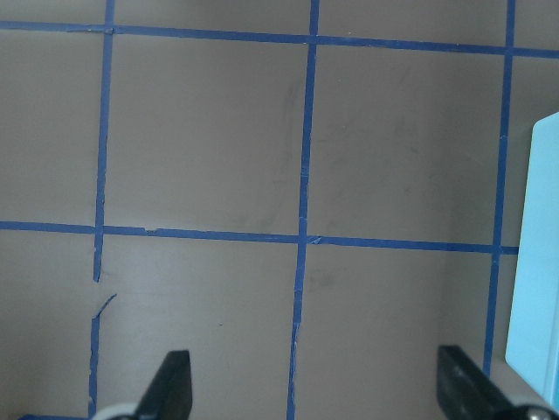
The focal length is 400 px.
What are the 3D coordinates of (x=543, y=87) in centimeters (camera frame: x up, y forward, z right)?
(14.6, 48.8, 31.5)

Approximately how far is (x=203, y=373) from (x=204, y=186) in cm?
23.0

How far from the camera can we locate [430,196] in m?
0.492

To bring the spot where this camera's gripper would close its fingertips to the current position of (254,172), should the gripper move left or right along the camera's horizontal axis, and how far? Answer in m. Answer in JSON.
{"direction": "left", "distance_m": 0.047}

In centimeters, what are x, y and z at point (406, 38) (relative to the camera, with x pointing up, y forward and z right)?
(20.3, 48.4, 14.6)

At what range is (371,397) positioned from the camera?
1.650 feet

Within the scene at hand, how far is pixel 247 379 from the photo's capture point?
0.500 meters

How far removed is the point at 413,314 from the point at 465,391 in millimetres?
398

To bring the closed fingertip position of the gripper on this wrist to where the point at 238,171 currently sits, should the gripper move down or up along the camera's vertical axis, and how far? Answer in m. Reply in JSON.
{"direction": "up", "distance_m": 0.103}

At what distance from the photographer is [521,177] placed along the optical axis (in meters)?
0.493

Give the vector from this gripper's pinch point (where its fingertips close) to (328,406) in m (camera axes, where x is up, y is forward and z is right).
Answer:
(-0.188, 0.343, 0.044)

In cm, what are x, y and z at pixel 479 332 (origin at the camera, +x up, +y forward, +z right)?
(-15.5, 50.1, 24.3)

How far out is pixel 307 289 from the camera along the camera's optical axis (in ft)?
1.626

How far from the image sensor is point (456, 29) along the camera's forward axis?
1.588 feet

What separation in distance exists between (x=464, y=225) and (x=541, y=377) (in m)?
0.181

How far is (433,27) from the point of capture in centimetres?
48.3

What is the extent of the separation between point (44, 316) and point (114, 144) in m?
0.228

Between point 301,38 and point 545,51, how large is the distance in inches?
11.67

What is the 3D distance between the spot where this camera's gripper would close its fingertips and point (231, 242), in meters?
0.342

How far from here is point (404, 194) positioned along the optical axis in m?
0.492

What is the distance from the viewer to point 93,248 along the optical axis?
0.490 metres
